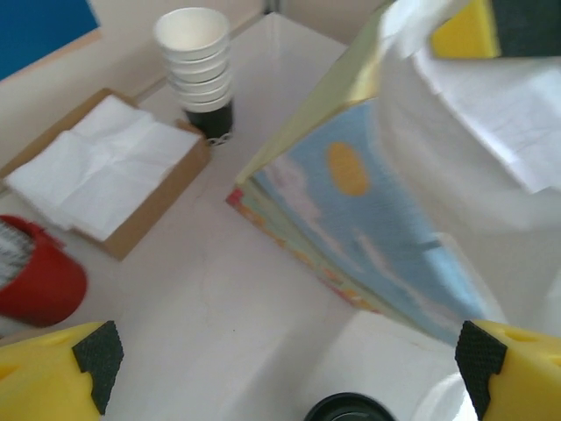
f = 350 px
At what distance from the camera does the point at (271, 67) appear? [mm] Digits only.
669
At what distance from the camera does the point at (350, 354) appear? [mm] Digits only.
403
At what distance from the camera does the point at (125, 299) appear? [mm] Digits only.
437
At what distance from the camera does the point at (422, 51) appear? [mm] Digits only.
214
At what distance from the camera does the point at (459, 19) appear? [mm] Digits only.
193
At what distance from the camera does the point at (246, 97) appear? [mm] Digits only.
624
